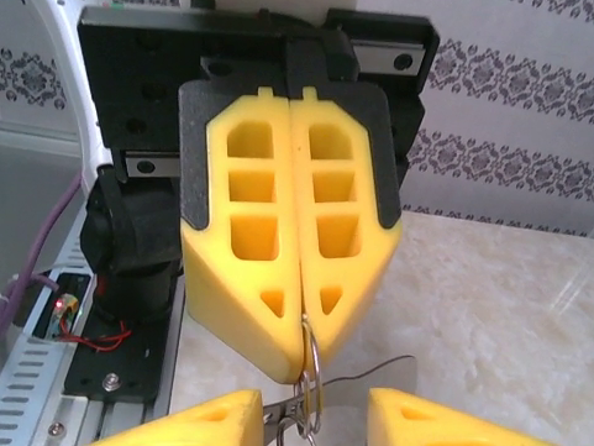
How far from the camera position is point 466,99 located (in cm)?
70.6

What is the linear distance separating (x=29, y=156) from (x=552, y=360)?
0.670 metres

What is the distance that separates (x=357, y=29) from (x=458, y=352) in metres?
0.438

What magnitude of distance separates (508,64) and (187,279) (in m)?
0.697

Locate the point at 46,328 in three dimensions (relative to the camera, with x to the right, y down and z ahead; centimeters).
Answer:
(-21.5, 9.0, 41.9)

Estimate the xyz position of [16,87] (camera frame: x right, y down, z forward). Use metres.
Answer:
(-0.364, -0.176, 0.640)

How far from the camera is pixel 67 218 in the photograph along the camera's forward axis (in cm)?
54.3

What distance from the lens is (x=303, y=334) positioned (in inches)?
3.96

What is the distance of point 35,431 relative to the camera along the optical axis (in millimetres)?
348

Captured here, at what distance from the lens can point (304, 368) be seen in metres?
0.100

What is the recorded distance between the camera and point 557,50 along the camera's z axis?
26.50 inches

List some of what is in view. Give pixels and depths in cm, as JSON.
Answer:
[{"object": "flat silver blade", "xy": [385, 374], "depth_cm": 46.1}]

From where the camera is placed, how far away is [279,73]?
0.418 feet

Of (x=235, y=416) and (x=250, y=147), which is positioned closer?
(x=235, y=416)

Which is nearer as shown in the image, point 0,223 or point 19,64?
point 0,223

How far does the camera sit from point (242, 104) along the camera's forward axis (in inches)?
4.54

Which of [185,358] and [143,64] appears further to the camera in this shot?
[185,358]

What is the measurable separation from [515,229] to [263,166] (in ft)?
2.419
